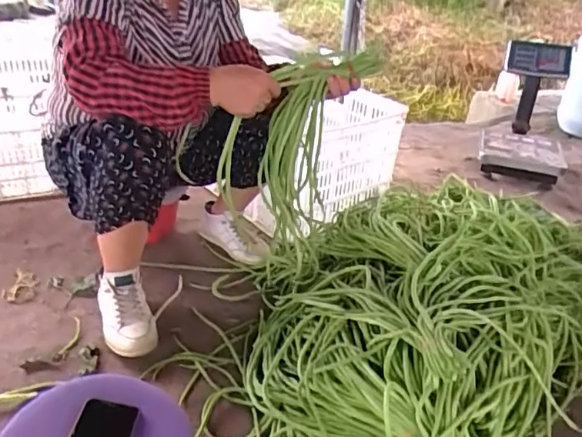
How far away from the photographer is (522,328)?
85.3 centimetres

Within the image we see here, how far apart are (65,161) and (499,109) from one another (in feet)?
6.679

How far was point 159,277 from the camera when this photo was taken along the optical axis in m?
1.170

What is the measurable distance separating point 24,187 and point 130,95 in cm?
73.4

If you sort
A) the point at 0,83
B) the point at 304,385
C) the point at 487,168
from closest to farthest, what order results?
the point at 304,385 < the point at 0,83 < the point at 487,168

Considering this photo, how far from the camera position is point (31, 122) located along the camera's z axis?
1.249 m

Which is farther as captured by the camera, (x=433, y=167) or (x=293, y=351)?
(x=433, y=167)

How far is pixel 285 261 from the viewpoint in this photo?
3.620 feet

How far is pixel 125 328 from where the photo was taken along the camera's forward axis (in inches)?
39.03

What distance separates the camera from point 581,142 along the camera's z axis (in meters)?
2.234

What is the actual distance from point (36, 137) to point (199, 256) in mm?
521

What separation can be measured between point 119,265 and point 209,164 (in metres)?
0.300

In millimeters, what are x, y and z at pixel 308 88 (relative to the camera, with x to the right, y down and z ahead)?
(30, -229, 919)

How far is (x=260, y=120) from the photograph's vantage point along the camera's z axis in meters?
1.059

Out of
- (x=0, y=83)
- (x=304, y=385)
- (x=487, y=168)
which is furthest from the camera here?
(x=487, y=168)

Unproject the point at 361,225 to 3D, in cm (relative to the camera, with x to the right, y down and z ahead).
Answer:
(15.2, 1.4, 112.9)

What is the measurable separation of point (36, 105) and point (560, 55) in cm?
172.6

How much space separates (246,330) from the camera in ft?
3.457

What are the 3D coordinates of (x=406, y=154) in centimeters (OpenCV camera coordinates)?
(40.8, -22.6, 184.8)

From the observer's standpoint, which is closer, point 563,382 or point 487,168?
point 563,382

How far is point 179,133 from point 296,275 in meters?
0.392

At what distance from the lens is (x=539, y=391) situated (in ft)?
2.696
